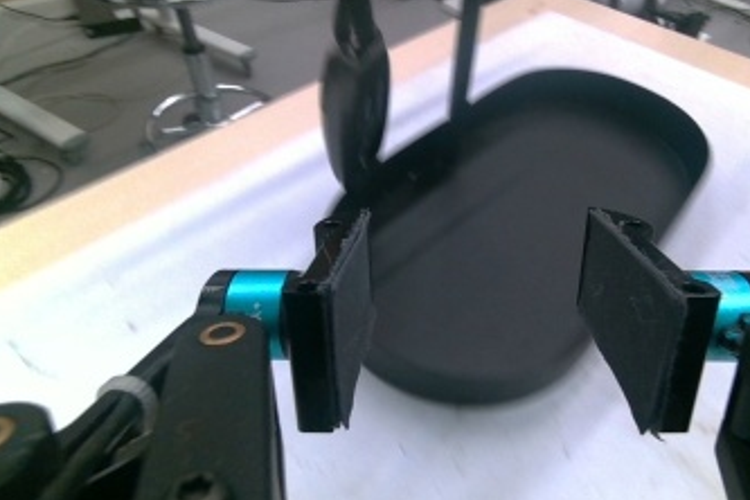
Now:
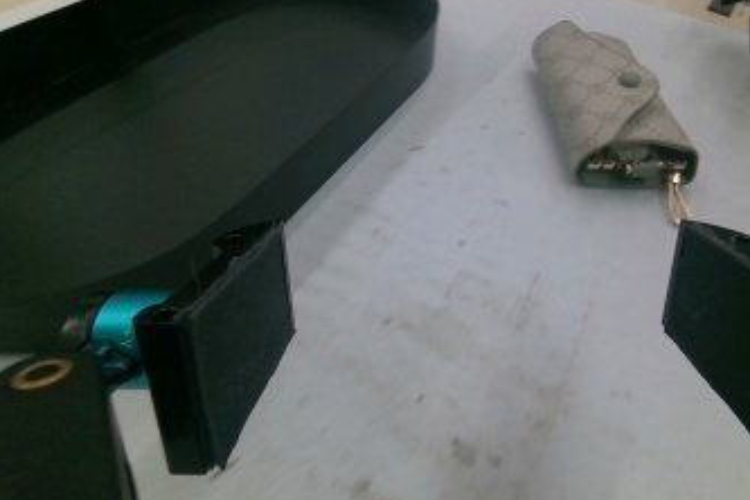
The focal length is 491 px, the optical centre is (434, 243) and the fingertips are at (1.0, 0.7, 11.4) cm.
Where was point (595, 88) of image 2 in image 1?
out of view
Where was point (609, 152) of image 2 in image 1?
out of view
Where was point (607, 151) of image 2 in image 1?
out of view
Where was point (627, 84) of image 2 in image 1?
out of view
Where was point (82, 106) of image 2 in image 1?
[429, 204]
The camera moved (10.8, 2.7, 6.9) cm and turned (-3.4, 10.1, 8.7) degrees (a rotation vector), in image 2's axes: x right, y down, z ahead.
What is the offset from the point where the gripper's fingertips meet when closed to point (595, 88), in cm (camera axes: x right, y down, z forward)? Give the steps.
Match in image 1: out of view, so can't triangulate
Estimated depth ~ 24.0 cm
Right of the camera = (x - centre x) * depth / focal length = (595 - 434) * 24.0 / 491 = 7.9 cm
Down from the camera = (y - centre y) * depth / focal length = (88 - 243) * 24.0 / 491 = -7.6 cm
From the fingertips = (right, down, depth) - fingertips = (7.9, -7.6, 24.0) - (1.0, 0.7, 11.4) = (6.9, -8.3, 12.6) cm
Between the fingers? no
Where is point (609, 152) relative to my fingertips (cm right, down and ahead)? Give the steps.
Match in image 1: out of view, so can't triangulate
Estimated depth ~ 23.3 cm
Right of the camera = (x - centre x) * depth / focal length = (609 - 434) * 23.3 / 491 = 8.3 cm
Down from the camera = (y - centre y) * depth / focal length = (152 - 243) * 23.3 / 491 = -4.3 cm
From the fingertips = (right, down, depth) - fingertips = (8.3, -4.3, 23.3) - (1.0, 0.7, 11.4) = (7.3, -5.0, 11.9) cm
Between the fingers? no
